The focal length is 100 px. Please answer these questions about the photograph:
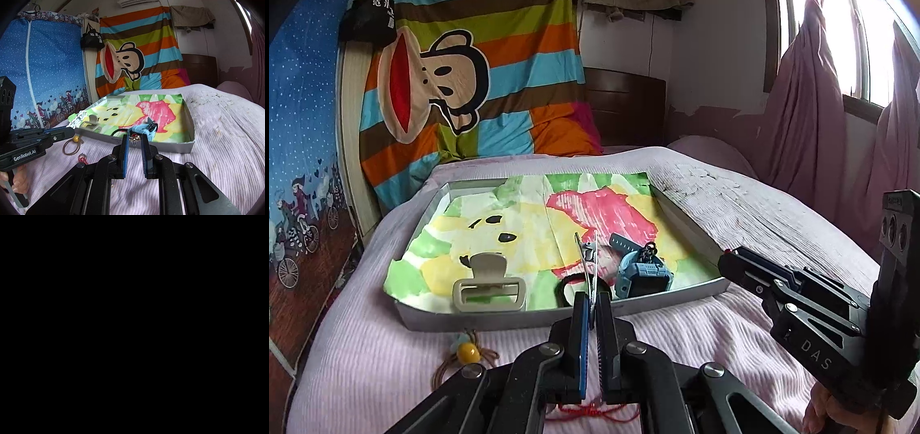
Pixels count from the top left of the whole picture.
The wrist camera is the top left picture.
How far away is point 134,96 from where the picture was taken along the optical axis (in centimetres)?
42.3

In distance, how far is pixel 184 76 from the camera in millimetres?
1232

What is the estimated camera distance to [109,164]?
0.070 m

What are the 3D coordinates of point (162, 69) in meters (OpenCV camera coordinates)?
(0.401, -0.575, 1.253)

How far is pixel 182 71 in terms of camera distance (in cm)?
123.3

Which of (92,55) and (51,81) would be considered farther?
(92,55)

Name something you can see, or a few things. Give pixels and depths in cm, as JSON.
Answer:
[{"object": "small gold earring", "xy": [135, 137], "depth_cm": 12.0}]

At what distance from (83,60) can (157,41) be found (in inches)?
43.49

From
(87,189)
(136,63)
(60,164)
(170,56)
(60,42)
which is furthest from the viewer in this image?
(136,63)

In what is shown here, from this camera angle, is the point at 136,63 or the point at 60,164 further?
the point at 136,63

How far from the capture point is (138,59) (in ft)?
4.502

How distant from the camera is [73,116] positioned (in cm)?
29.6

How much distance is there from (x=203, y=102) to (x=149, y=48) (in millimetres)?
1349

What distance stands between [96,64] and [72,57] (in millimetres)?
499

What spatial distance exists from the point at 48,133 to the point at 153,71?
137.3cm

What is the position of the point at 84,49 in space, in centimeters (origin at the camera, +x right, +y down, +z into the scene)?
(-65.9, -85.0, 108.0)

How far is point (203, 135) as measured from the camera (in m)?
0.195

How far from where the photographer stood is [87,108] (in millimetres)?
363
